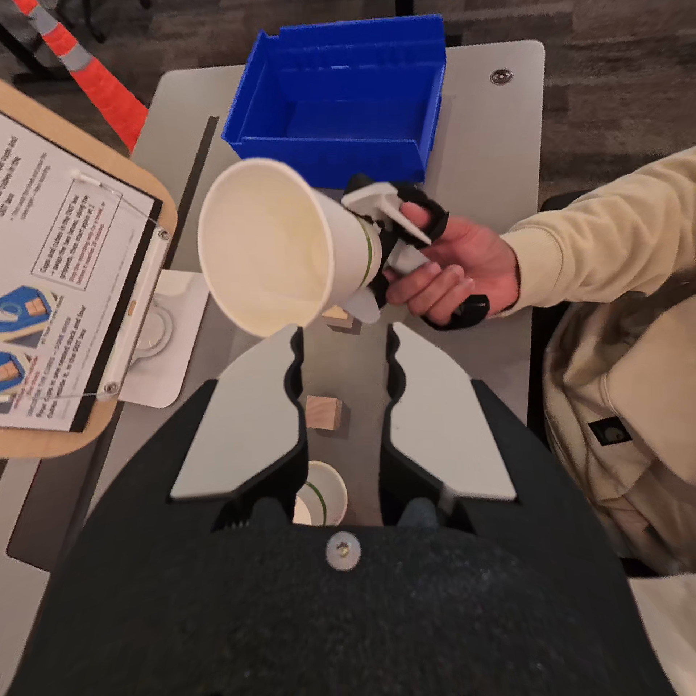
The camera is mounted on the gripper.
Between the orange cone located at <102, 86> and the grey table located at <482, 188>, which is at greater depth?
the orange cone
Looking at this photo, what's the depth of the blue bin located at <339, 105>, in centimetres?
52.7 cm
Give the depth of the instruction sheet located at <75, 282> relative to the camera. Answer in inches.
12.0 in
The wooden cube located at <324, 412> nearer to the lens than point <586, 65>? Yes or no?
yes
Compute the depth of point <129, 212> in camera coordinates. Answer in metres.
0.343 m
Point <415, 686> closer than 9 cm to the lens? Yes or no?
yes
